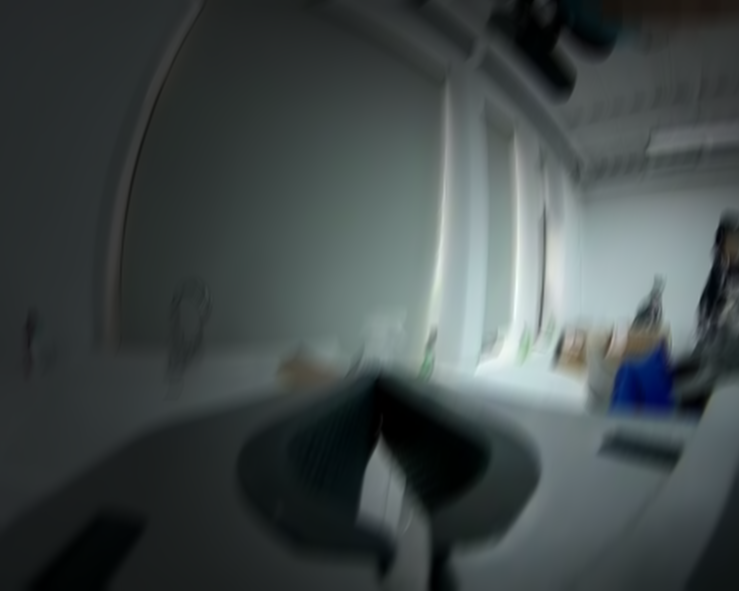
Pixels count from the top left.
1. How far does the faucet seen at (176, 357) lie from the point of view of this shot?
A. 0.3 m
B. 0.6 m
B.
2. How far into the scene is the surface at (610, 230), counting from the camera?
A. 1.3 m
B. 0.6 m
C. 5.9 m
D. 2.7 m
D.
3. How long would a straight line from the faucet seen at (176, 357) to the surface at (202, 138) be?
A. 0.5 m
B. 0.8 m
B.
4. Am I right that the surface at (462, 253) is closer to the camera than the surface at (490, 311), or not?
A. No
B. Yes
B.
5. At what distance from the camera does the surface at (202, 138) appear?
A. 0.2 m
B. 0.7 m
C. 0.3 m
B.
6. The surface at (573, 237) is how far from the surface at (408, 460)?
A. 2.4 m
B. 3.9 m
B.
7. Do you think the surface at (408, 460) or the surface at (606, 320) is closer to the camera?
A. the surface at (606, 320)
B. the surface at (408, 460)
B.
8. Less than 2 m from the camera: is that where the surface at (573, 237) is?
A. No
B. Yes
A.
